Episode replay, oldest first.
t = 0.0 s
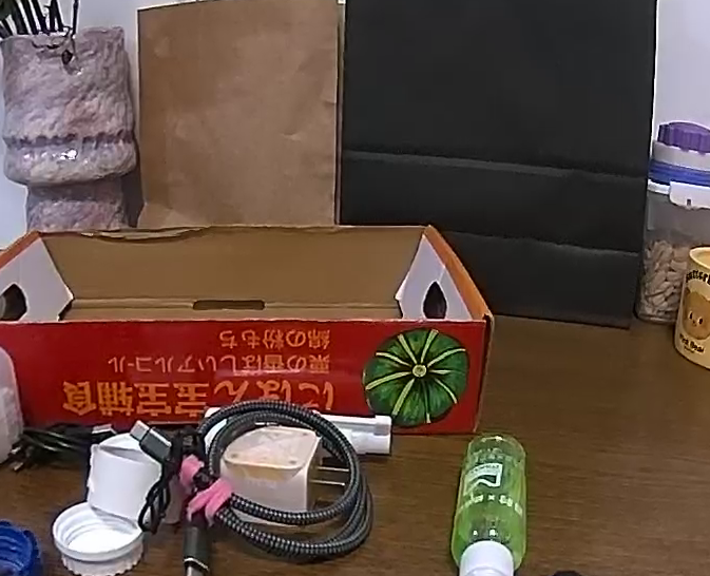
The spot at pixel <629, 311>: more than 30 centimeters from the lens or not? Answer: Yes.
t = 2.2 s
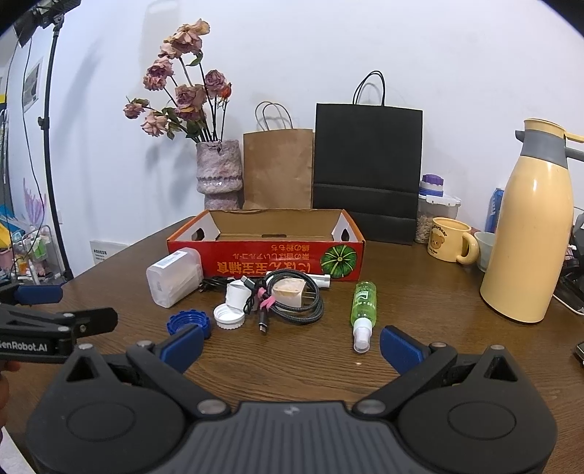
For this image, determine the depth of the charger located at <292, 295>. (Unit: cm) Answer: About 35.8 centimeters.
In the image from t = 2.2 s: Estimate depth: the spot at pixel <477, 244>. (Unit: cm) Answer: About 46.3 centimeters.
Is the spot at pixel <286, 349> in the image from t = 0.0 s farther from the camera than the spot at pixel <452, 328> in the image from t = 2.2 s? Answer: Yes.
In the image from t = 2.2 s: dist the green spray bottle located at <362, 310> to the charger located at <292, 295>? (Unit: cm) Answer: About 9.4 centimeters.
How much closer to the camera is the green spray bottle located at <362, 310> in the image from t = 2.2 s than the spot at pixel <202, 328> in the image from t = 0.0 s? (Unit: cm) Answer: 9.3 centimeters.
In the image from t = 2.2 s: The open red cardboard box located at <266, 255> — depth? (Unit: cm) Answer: About 43.2 centimeters.
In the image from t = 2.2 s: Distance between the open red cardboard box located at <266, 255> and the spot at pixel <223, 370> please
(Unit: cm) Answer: About 21.1 centimeters.
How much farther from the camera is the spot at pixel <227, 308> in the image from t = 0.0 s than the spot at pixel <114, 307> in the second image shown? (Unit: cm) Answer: 28.4 centimeters.
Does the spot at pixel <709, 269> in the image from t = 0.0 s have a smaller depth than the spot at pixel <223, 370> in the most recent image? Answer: No.
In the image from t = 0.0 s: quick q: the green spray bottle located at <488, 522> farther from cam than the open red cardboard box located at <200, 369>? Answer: No.
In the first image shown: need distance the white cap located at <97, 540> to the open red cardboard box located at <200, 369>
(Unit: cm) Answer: About 13.3 centimeters.
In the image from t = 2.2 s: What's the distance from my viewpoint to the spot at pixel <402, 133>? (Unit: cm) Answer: About 52.8 centimeters.
